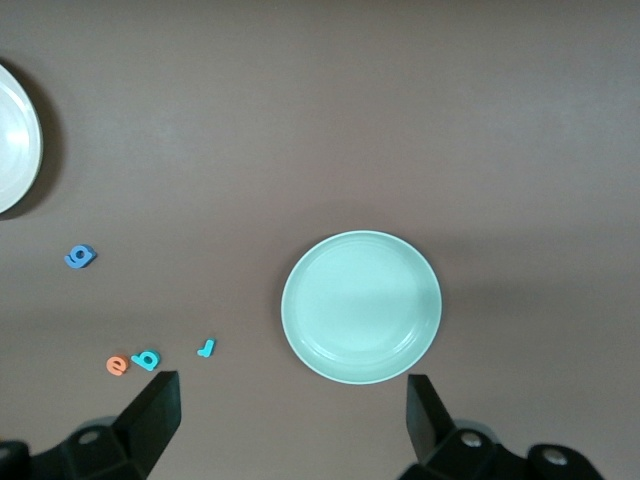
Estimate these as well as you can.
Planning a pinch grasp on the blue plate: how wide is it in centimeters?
19.8 centimetres
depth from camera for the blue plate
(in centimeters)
49.6 centimetres
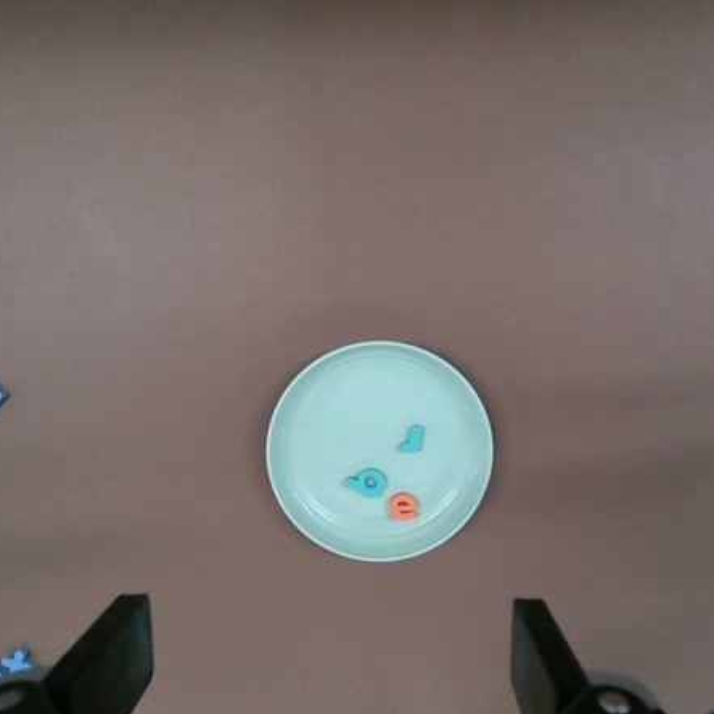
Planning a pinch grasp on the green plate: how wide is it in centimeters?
19.7 centimetres
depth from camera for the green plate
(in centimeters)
56.1 centimetres
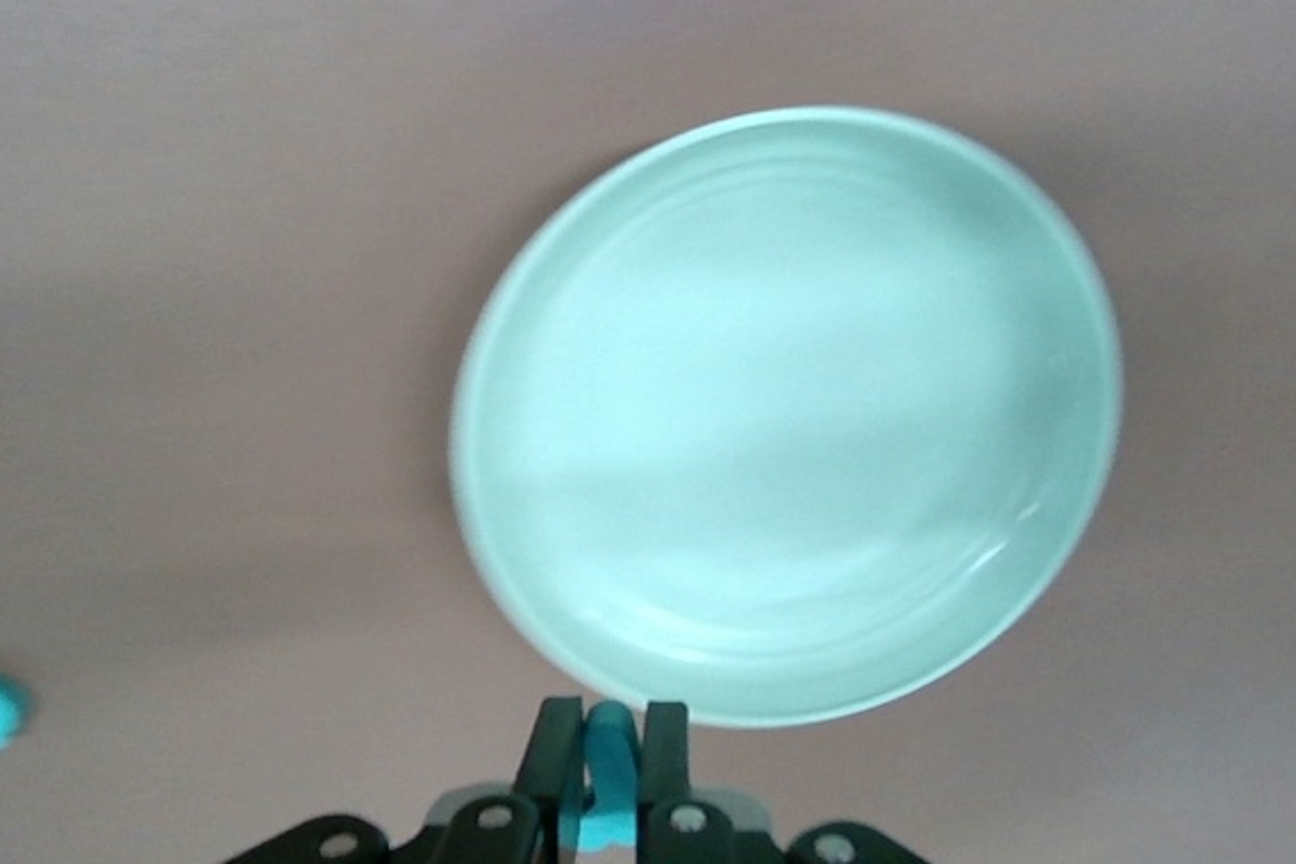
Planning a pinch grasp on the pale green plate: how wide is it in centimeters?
19.8 centimetres
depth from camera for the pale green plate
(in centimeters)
27.8 centimetres
